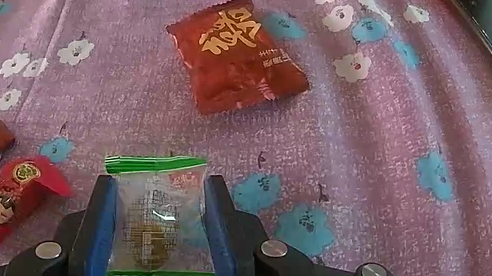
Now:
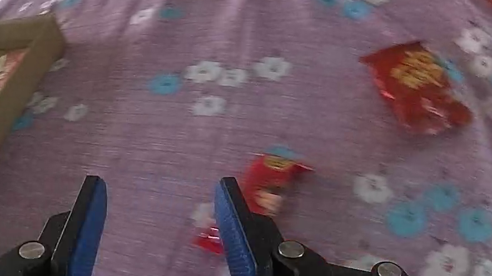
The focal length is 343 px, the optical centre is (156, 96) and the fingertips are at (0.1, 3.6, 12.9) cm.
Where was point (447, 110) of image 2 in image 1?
[264, 77]
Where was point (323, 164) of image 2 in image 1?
[101, 155]
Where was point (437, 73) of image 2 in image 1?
[253, 31]
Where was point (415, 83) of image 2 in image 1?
[220, 47]
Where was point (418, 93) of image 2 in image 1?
[222, 59]
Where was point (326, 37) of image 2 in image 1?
[140, 10]
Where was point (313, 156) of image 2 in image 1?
[92, 147]
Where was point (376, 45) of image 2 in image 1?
[196, 11]
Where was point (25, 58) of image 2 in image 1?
out of view
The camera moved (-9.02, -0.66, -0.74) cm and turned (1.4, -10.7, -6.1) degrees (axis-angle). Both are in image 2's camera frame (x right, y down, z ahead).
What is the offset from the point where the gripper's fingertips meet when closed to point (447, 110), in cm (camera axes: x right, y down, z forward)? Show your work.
In image 1: (264, 77)
Lens distortion: too large to triangulate
Depth by eye ~ 14.3 cm
Right of the camera ~ 16.6 cm
Down from the camera ~ 0.8 cm
Offset = (right, down, depth) - fingertips = (16.6, 0.8, 14.3) - (0.1, 3.6, 12.9) = (16.5, -2.8, 1.4) cm
Between the fingers? no
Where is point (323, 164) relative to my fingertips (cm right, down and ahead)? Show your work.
In image 1: (101, 155)
Lens distortion: too large to triangulate
Depth by eye ~ 16.9 cm
Right of the camera ~ 9.1 cm
Down from the camera ~ 3.7 cm
Offset = (right, down, depth) - fingertips = (9.1, 3.7, 16.9) - (0.1, 3.6, 12.9) = (9.0, 0.1, 4.0) cm
Between the fingers? no
